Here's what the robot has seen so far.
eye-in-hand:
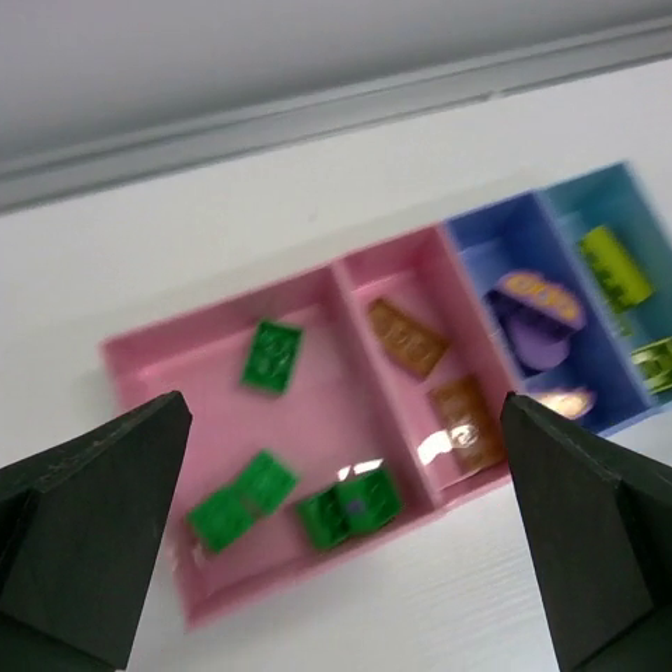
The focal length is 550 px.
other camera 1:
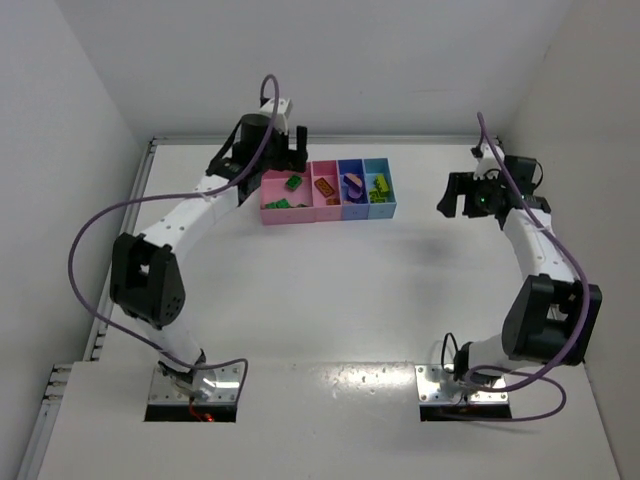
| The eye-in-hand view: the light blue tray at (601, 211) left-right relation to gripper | Right |
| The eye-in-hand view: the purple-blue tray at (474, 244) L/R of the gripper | Right |
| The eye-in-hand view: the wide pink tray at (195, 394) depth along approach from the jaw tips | 5.2 inches |
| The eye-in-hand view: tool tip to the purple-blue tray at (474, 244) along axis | 9.7 inches |
